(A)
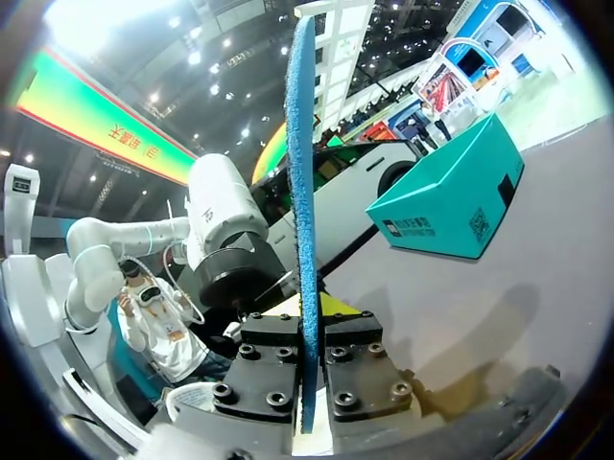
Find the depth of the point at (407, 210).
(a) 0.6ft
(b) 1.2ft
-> b
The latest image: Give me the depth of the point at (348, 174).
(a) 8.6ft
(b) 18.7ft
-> a
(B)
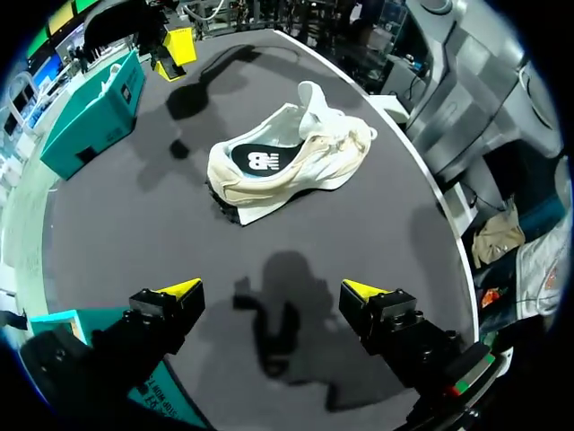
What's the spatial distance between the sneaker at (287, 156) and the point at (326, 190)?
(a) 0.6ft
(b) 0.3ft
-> b
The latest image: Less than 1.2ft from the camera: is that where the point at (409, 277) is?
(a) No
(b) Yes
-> b
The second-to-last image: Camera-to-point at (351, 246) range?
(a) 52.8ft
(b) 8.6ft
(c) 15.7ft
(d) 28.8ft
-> b
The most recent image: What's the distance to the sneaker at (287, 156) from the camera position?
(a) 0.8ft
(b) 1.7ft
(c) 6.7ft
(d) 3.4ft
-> a
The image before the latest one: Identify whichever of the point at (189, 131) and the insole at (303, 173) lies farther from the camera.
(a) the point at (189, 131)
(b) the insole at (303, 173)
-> a
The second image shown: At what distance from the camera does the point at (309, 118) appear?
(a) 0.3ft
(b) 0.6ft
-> b
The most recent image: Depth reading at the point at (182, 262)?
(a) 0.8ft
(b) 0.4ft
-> a
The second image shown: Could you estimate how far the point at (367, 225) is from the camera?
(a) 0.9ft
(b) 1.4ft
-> a
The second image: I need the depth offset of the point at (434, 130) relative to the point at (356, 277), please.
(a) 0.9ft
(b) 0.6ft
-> b
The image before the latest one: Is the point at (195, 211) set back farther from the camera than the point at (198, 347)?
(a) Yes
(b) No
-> b
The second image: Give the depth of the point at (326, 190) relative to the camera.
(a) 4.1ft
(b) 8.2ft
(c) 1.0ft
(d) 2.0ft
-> c
